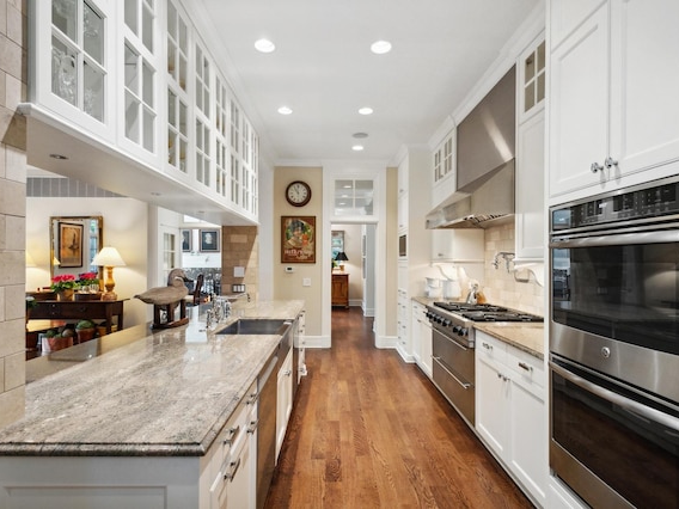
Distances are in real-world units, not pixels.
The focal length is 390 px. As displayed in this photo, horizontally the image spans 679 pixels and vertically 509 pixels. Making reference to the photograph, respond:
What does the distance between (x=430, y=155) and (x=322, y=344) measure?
9.99ft

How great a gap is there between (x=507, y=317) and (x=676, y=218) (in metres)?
1.81

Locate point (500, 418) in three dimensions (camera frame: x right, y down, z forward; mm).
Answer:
(958, 979, 2341)

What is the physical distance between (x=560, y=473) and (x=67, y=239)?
226 inches

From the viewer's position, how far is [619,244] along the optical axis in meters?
1.33

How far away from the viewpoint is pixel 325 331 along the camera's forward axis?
582cm

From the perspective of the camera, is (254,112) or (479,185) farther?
(254,112)

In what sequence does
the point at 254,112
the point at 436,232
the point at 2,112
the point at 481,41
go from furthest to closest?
the point at 436,232 > the point at 254,112 > the point at 481,41 > the point at 2,112

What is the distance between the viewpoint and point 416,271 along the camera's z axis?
16.1 feet

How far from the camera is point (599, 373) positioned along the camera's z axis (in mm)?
1434

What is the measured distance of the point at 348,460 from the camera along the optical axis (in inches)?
98.9

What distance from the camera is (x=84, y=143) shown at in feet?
4.08

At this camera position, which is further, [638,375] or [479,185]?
[479,185]

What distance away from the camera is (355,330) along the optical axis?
7.22m

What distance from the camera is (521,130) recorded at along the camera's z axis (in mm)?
2637

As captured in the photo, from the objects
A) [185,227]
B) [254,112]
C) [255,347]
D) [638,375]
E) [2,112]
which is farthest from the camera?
[185,227]

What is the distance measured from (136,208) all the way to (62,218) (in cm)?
98

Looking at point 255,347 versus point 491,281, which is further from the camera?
point 491,281

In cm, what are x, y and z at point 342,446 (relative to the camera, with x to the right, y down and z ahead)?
(2, 132, 270)

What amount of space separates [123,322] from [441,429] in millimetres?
4056

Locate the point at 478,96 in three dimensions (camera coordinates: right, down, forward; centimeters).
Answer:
(120, -136, 338)

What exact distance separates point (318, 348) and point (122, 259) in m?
2.86

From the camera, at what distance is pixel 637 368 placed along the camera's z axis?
126cm
